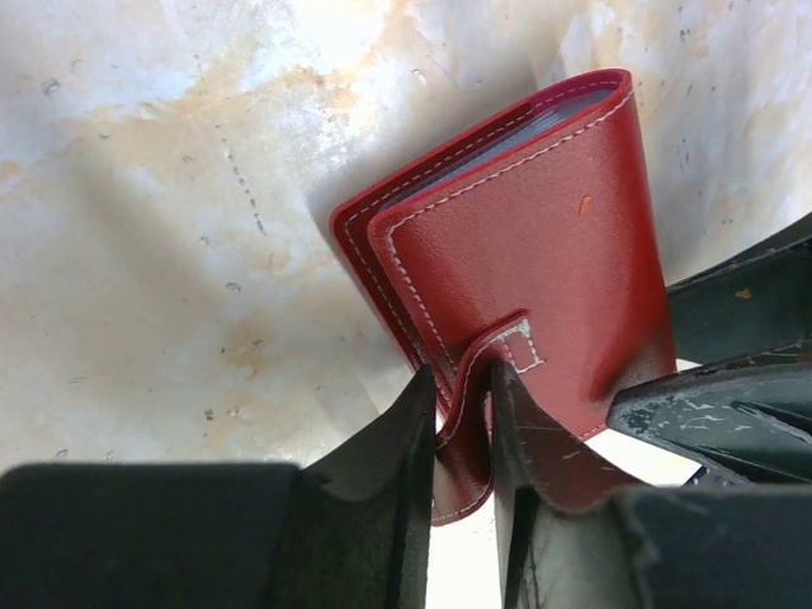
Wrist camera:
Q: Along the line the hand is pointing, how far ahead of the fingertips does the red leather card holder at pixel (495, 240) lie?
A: 1.3 centimeters
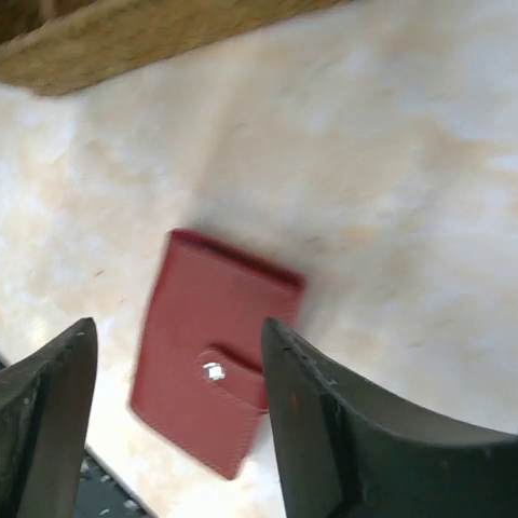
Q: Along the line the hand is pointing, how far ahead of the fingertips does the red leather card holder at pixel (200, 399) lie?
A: 1.6 centimeters
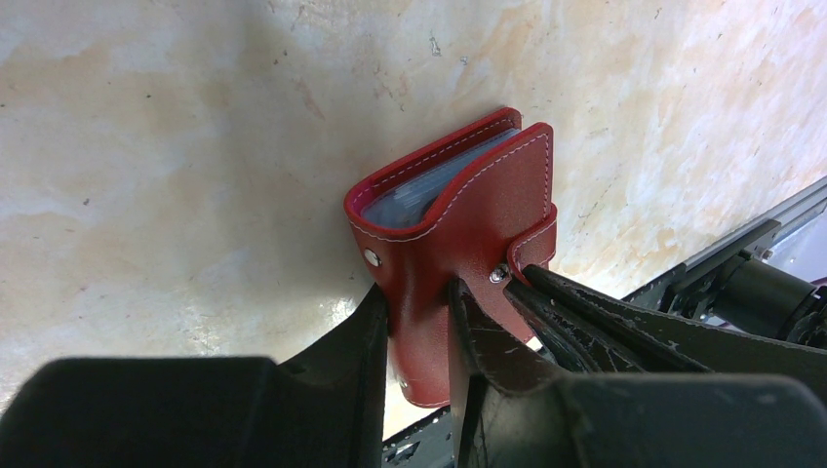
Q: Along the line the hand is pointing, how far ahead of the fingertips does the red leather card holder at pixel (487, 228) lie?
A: 0.8 centimeters
